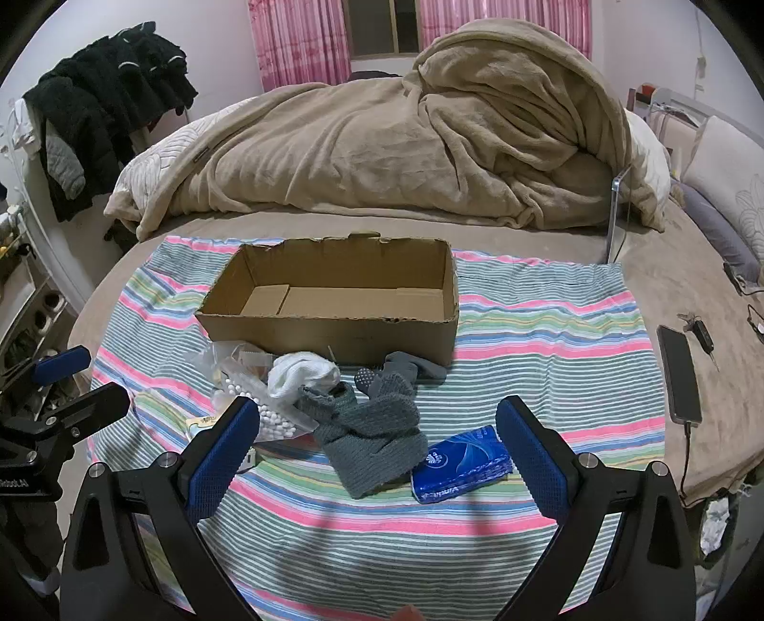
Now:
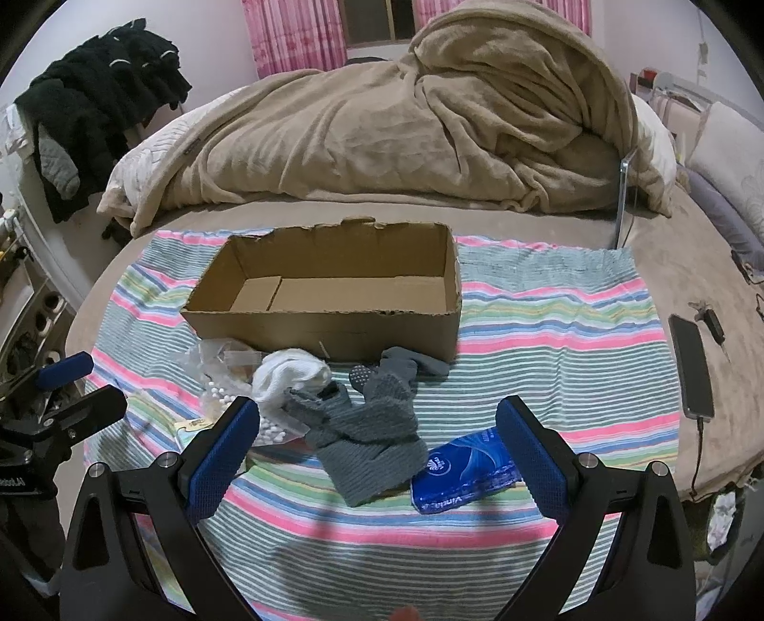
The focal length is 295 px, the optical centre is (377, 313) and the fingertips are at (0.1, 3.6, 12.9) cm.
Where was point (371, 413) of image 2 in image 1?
[378, 408]
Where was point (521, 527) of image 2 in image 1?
[513, 517]
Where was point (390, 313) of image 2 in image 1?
[395, 320]
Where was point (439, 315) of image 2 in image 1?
[438, 322]
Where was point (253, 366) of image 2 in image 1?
[265, 367]
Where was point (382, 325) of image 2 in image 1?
[386, 331]
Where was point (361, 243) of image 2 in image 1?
[367, 256]
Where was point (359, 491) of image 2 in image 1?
[363, 483]
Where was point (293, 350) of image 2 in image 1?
[304, 353]
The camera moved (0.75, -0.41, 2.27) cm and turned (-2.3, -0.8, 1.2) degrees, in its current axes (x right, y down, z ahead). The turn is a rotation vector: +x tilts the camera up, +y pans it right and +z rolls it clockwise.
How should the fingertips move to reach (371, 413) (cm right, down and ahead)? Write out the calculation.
In image 1: (378, 408)
Lens distortion: small
Corrected for the turn = (378, 408) rotated by (2.3, 0.8, -1.2) degrees = (384, 395)
Parallax in y = 395 - 413 = -18 px
Pixels from centre = 395 - 313 = 82 px
Depth = (focal length * move down - pixels from centre * move ahead) / parallax = (295 * (-0.41) - 82 * 2.27) / (-18) = (-120.95 - 186.14) / (-18) = -307.09 / (-18) = 17.1 cm
Right of the camera: about -0.4 cm
Down from the camera: about 6.1 cm
Offset = (right, down, depth) - fingertips = (-0.4, 6.1, 17.1) - (0.1, 3.6, 12.9) = (-0.5, 2.5, 4.2) cm
Is that point where the fingertips would close? no
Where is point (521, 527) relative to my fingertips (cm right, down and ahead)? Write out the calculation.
In image 1: (513, 517)
Lens distortion: too large to triangulate
Estimated depth: about 14.4 cm
Right of the camera: about 9.8 cm
Down from the camera: about 14.6 cm
Offset = (right, down, depth) - fingertips = (9.8, 14.6, 14.4) - (0.1, 3.6, 12.9) = (9.7, 11.0, 1.5) cm
Is that point where the fingertips would close? no
